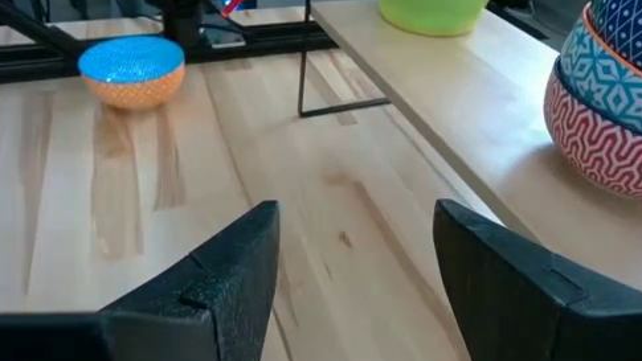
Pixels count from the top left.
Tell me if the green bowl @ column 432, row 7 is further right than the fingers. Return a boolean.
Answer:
True
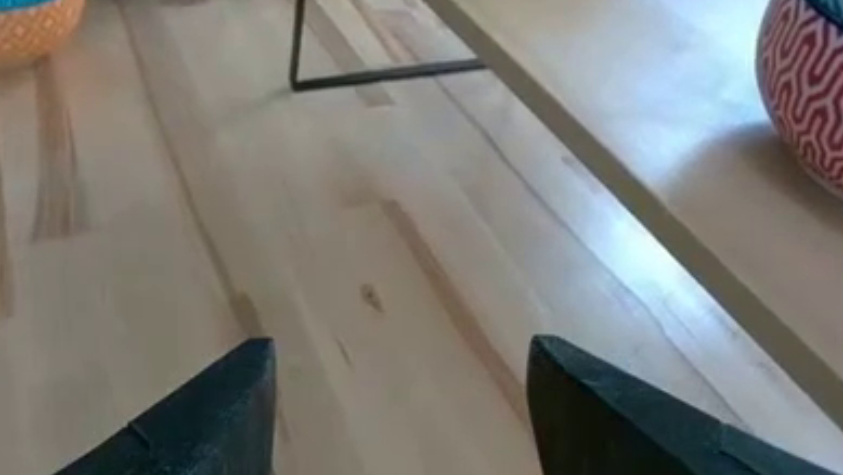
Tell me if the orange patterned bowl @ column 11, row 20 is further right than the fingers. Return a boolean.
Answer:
False
